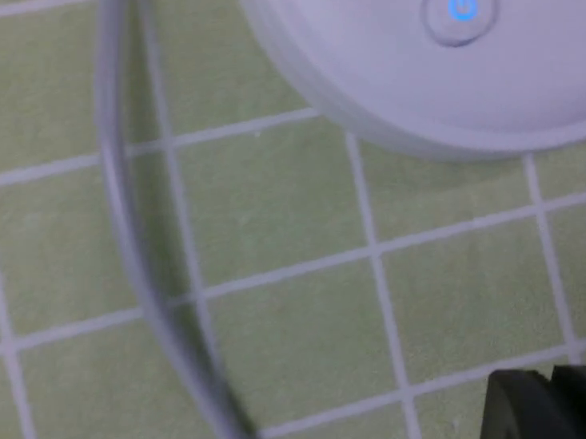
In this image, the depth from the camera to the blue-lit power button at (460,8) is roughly 16.9 centimetres.
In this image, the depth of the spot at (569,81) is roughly 17.4 centimetres.
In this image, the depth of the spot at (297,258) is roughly 19.0 centimetres.
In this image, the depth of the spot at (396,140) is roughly 18.0 centimetres.
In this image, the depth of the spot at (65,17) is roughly 18.0 centimetres.
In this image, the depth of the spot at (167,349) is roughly 18.2 centimetres.
